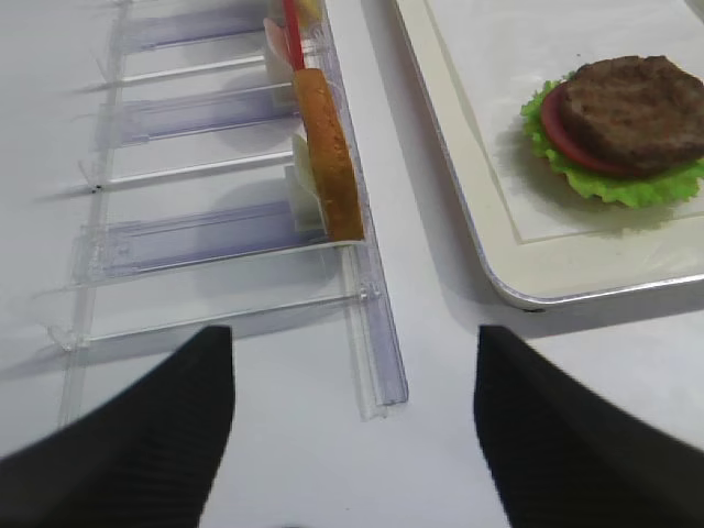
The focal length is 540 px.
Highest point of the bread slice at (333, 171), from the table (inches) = 3.6
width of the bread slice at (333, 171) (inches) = 0.7
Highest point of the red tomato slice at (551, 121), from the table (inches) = 1.5
